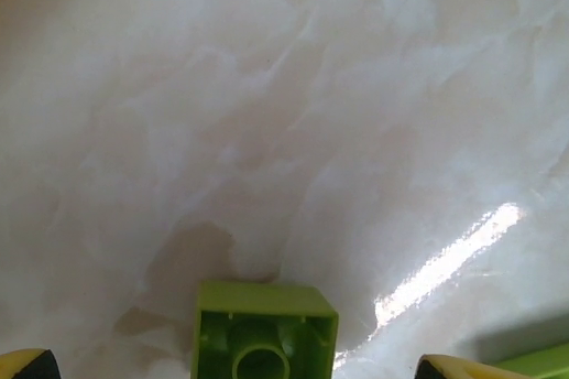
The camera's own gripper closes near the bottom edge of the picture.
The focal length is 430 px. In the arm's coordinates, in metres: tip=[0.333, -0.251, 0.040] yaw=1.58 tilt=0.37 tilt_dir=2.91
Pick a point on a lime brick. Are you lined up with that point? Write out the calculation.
Lime brick: pixel (263, 361)
Spot straight below the gripper: (233, 363)
Offset right in the picture ~ 0.008 m
Offset up in the picture ~ -0.002 m
Picture right, in the arm's axes = (cos(yaw), sin(yaw)) = (cos(1.58), sin(1.58)) = (-0.009, 1.000)
Picture up, in the arm's axes = (-sin(yaw), cos(yaw)) = (-1.000, -0.009)
Move = offset right * picture right + offset up * picture up = 0.008 * (-0.009, 1.000) + (-0.002) * (-1.000, -0.009) = (0.002, 0.008) m
Target = tip + move = (0.333, -0.251) + (0.002, 0.008) = (0.335, -0.243) m
Length of the move = sqrt(0.002**2 + 0.008**2) = 0.008 m
Lined up (within 0.02 m)? 0.008 < 0.02, so yes
